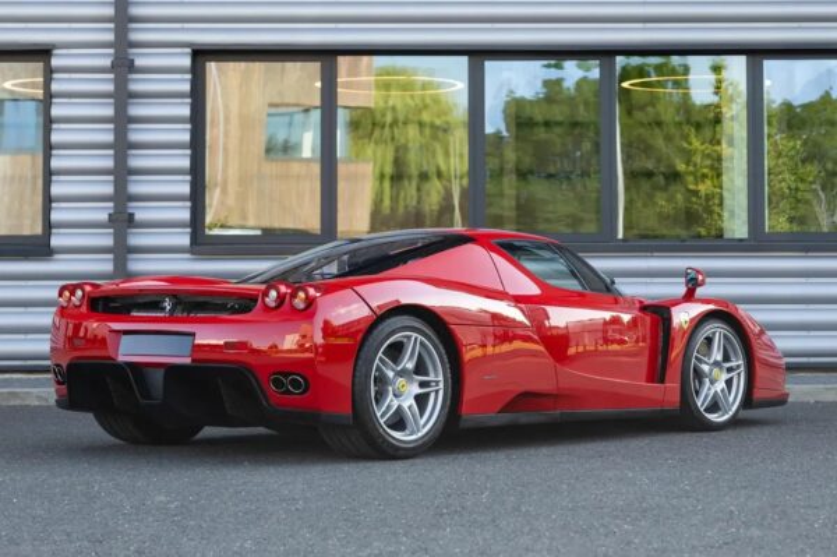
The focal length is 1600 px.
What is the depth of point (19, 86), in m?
12.965
